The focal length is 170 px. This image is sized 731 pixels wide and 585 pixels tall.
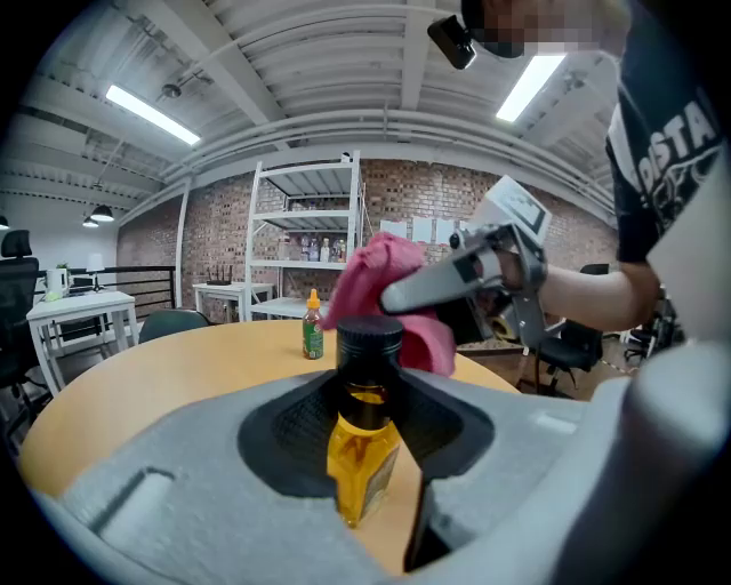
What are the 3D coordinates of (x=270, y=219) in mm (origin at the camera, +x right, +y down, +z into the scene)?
(-871, -623, 1418)

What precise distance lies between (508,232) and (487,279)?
0.048 meters

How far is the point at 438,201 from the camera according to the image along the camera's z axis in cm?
179.0

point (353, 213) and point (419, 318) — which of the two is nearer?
point (419, 318)

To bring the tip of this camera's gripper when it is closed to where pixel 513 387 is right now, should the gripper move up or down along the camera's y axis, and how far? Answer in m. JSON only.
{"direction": "down", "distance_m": 0.169}

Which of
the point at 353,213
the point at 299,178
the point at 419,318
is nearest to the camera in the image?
the point at 419,318

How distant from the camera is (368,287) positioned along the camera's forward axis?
135 mm

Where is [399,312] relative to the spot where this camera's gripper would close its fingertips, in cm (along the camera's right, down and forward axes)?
(1.8, -3.4, 2.0)

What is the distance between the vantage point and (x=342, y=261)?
4.778 ft

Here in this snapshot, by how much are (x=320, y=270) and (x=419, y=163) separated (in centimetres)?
175.3

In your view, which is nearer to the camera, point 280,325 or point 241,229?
point 280,325

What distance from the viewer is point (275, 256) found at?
200.8 cm

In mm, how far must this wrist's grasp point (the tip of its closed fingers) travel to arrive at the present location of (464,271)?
95

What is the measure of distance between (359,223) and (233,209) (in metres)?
1.865

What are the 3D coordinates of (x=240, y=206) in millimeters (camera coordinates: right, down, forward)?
(-1744, -1143, 1988)

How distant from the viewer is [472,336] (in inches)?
6.12

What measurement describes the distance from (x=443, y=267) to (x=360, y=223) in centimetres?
185.2

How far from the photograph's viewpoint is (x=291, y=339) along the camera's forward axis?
1.712 feet

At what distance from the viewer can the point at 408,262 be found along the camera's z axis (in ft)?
0.454

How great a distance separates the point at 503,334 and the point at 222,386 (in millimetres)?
449

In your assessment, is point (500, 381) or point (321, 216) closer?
point (500, 381)

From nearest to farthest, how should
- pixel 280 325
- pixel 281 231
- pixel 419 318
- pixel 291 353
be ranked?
1. pixel 419 318
2. pixel 291 353
3. pixel 280 325
4. pixel 281 231

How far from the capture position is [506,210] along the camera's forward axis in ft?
0.391

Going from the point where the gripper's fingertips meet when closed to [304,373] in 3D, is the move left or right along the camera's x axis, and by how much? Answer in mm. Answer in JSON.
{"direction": "left", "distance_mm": 142}

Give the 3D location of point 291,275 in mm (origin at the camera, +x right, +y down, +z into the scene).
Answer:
(-891, -142, 2017)

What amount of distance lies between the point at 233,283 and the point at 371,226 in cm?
179.8

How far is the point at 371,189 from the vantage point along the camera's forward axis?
183.9 cm
